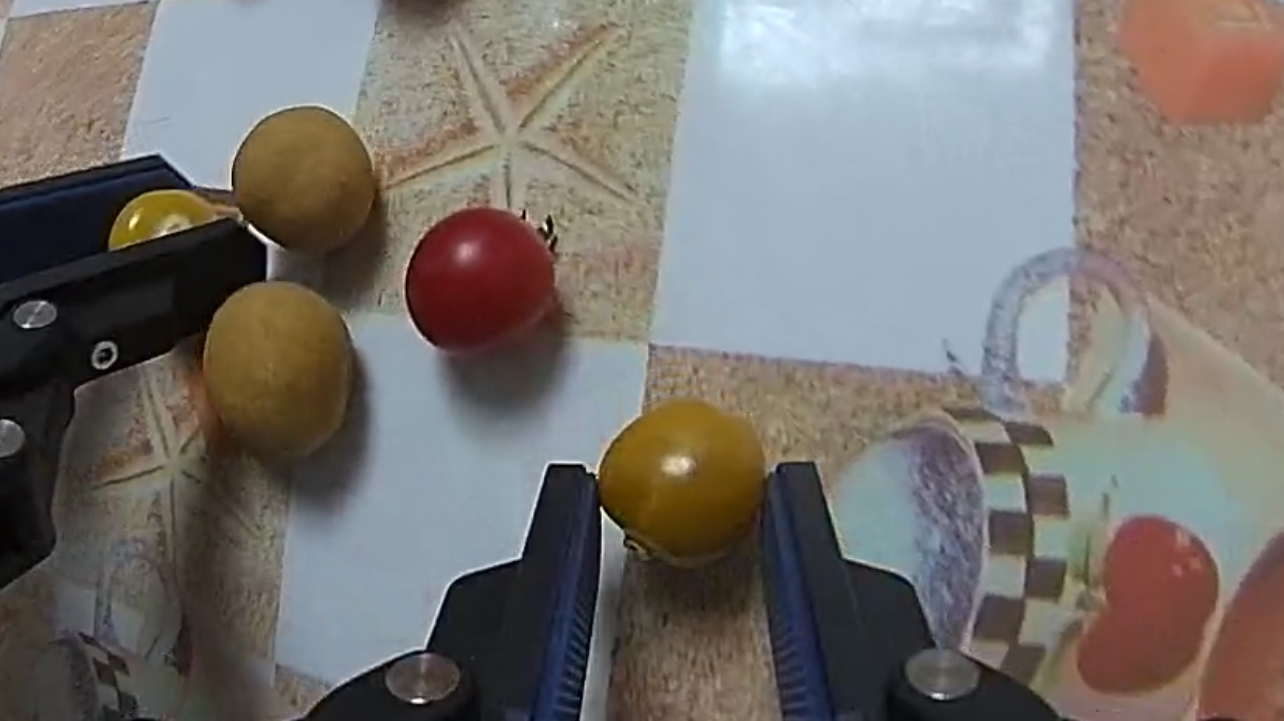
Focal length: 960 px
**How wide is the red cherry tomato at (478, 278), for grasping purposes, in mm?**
23 millimeters

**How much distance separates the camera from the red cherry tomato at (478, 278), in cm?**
13.6 centimeters

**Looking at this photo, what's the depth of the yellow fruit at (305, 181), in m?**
0.146 meters

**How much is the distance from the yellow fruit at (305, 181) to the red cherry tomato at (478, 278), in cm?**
3.6 centimeters

